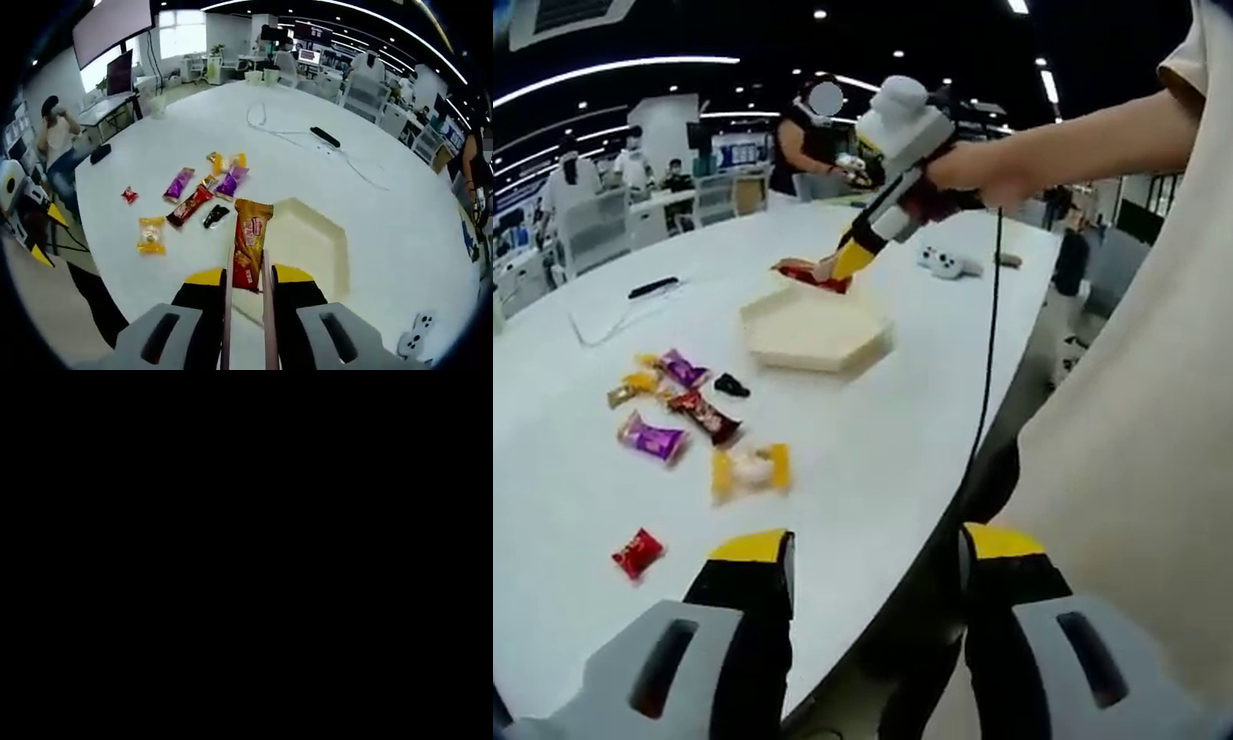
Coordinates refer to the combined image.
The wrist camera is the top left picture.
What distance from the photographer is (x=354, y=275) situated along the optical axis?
0.713 feet

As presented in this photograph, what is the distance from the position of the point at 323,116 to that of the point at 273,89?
382 mm

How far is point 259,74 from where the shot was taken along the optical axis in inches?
32.23

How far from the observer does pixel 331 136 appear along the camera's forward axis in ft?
1.525

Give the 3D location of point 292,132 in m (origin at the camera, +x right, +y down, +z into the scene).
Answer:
(0.137, -0.183, 0.482)

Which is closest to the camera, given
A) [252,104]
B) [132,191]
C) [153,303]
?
[153,303]

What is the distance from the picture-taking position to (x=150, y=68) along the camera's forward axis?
261.5cm

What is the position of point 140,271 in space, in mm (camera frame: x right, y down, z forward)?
(-185, 138, 207)

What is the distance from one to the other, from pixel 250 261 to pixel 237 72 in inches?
163.08

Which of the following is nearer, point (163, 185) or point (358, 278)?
point (358, 278)

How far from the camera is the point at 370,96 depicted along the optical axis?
3.544 ft

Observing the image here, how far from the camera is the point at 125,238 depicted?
0.241 m

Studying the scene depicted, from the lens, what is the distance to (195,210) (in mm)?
291

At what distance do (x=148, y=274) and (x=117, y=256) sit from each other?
0.083 m

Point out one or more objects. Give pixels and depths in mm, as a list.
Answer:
- pale six-sided container (312, 247): 252 mm
- black remote (324, 137): 460 mm
- long red bar (190, 205): 284 mm
- purple wrapper (178, 184): 310 mm
- big white table (385, 231): 269 mm
- yellow packet (151, 234): 234 mm

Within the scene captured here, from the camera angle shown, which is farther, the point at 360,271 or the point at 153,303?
the point at 360,271

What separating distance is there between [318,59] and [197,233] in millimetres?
2935

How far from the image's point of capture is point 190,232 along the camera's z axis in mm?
264
